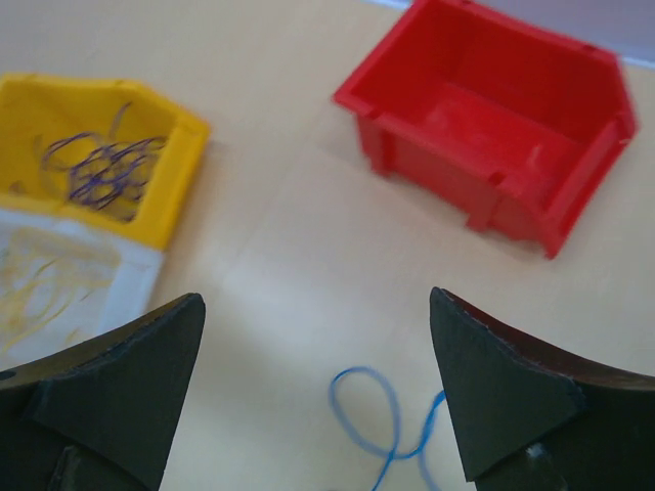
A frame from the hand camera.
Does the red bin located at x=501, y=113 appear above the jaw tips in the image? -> yes
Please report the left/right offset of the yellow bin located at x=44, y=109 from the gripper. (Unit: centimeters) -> left by 26 cm
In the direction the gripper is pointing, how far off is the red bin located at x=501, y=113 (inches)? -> 9 in
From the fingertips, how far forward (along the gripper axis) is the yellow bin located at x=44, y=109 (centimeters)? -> 26 cm
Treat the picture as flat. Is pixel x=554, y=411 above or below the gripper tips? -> below
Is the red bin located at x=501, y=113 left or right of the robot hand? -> right
